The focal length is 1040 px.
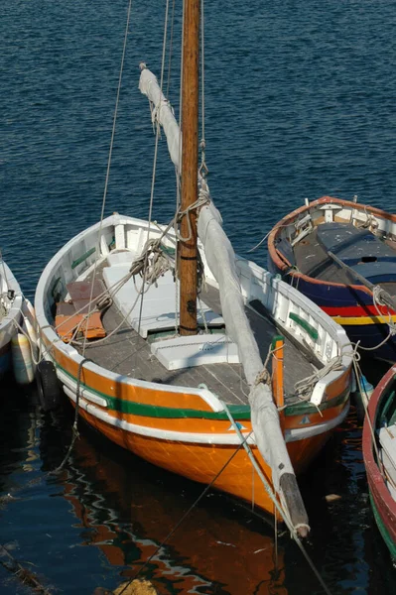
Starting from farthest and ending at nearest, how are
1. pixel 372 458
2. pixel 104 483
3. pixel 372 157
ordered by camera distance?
pixel 372 157
pixel 104 483
pixel 372 458

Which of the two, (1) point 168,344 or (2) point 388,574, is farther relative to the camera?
(1) point 168,344

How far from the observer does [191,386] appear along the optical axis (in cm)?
2378

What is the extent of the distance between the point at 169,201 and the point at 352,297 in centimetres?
1644

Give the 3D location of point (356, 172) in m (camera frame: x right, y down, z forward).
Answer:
(7.20, -5.69, 47.34)

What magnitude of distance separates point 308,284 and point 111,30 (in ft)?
139

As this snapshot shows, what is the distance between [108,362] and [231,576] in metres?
6.69

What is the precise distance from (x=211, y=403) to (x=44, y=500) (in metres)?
5.39

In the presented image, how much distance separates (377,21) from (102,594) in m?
56.1

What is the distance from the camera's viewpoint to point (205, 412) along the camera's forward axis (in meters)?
21.9

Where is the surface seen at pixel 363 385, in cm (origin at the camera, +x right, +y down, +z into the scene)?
(418, 221, 2630)

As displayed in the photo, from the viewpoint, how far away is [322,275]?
32.3 m

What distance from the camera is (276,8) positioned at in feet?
236

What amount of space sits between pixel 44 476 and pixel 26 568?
13.1 ft

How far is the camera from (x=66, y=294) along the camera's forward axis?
30391 mm

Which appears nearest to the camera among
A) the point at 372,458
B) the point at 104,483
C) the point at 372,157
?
the point at 372,458

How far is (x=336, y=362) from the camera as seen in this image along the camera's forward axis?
921 inches

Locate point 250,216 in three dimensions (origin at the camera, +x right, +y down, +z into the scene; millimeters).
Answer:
(2182, -3356, 43312)

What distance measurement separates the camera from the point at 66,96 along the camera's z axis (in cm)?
5719

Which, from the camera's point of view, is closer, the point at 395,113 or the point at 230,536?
the point at 230,536

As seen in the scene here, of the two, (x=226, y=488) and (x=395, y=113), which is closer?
(x=226, y=488)

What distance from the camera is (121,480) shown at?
25078 millimetres

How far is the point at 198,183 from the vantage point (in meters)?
25.3
